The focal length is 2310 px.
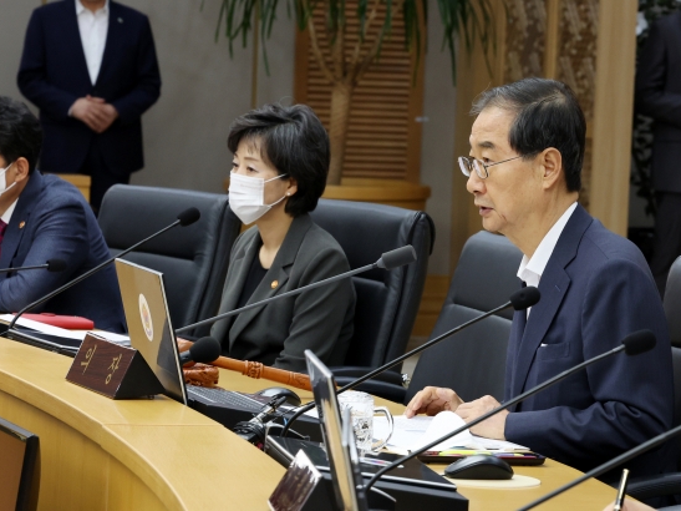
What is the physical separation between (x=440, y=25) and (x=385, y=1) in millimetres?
1865

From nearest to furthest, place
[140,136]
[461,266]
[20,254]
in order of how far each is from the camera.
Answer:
[461,266] → [20,254] → [140,136]

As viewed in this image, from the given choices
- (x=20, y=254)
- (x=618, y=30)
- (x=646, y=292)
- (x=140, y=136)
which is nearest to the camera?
(x=646, y=292)

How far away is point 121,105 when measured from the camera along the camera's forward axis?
10.2m

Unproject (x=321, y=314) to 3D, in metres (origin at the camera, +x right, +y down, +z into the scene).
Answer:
(-0.04, 0.13, 5.11)

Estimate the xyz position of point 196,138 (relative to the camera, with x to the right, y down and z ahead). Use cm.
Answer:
(-75, -60, 1196)

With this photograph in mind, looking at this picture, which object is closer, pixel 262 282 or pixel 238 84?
pixel 262 282

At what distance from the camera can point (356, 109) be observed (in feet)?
36.9

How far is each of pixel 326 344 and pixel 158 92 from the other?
219 inches

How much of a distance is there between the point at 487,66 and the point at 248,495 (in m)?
7.90

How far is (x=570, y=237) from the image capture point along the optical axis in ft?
12.3

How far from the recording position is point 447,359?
4904mm

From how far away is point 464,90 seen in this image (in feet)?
36.8

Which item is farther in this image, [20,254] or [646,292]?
[20,254]

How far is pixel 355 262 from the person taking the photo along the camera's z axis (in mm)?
5438

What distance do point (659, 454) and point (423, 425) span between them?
1.25ft

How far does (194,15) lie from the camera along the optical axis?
11651mm

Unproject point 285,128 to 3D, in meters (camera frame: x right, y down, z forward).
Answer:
(-0.13, -0.30, 5.44)

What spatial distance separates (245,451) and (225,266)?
3327 mm

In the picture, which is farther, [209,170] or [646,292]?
[209,170]

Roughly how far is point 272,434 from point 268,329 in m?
2.14

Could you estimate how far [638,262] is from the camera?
3.56 m

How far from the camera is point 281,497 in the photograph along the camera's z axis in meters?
2.29
